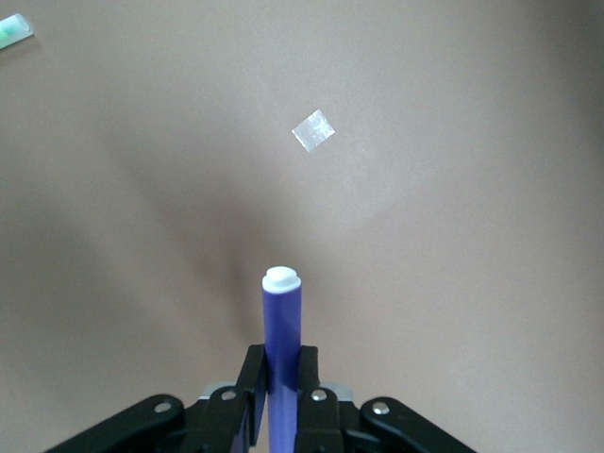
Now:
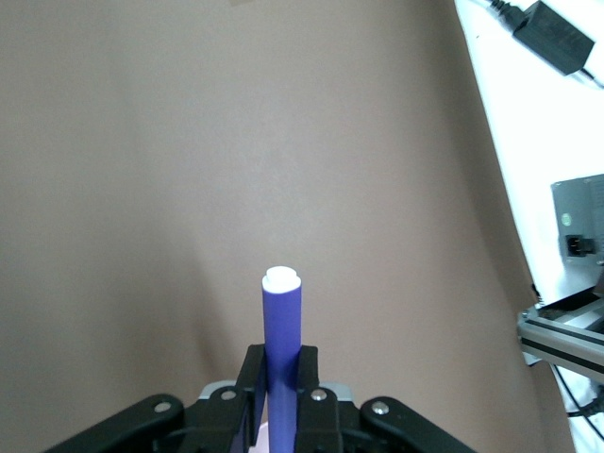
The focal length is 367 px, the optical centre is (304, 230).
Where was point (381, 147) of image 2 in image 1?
[535, 266]
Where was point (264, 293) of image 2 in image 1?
moved
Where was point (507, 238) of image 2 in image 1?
out of view
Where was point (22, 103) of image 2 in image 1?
[124, 346]
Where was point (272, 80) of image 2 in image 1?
[380, 230]
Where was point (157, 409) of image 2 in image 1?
on the gripper
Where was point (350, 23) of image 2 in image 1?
[469, 114]
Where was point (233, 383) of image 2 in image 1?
on the gripper
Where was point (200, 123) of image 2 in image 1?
[309, 308]
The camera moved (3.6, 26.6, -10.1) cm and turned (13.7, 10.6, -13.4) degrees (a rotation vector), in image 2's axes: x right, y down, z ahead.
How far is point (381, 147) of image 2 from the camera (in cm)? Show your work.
Same point in image 1: (535, 266)
Lens distortion: small
Corrected for the turn = (535, 266) rotated by (-13.7, -10.6, 13.4) degrees = (438, 395)
Disparity in y = 395 − 147 = 248 px
Pixels from centre = 395 − 230 = 165 px
Depth = (focal length × move down − pixels from centre × move ahead) / disparity = (367 × 26.6 − 165 × (-10.1)) / 248 = (9762.2 − (-1666.5)) / 248 = 11428.7 / 248 = 46.1 cm
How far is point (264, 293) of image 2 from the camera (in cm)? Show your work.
Same point in image 1: it moved, so can't triangulate
Depth by eye ≈ 14.2 cm
